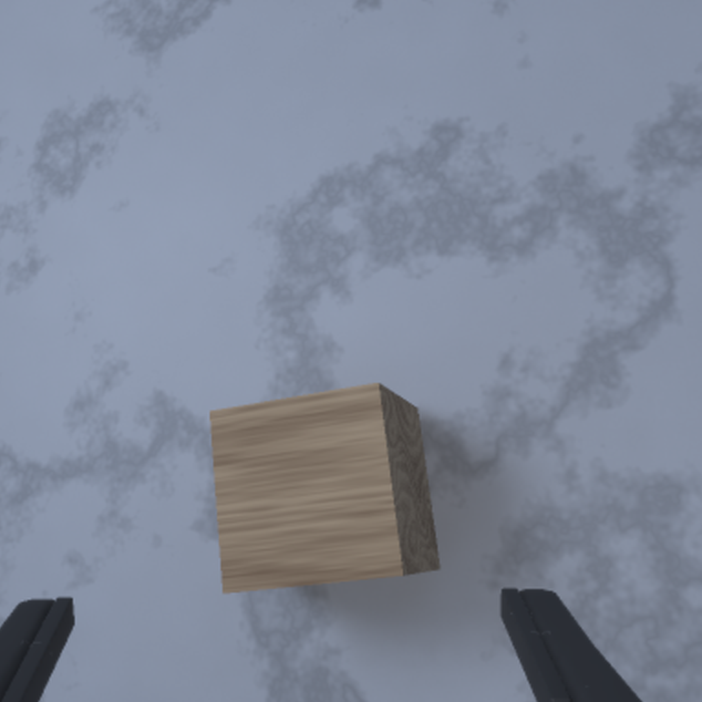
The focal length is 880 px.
Input: From where the camera stands, is the spot at (10, 68) or the block seen at (321, 489) closer?
Output: the block seen at (321, 489)
Input: What is the direct line distance between the block seen at (321, 489) and the spot at (682, 684)? (in cm)
Output: 8.0 centimetres
Input: Work out how far the spot at (343, 214) is from the camera's viewpoint. (in cm)
Output: 21.7 centimetres
Input: distance camera the spot at (361, 6)
(in cm)
Output: 22.7 centimetres
Input: What is the depth value of the spot at (682, 684)? (in cm)
Output: 17.7 centimetres
Input: Estimate how far from the lens the spot at (398, 22) is. (in cm)
Output: 22.3 centimetres
Input: Report the depth value at the spot at (336, 507). (in cm)
Output: 16.6 centimetres
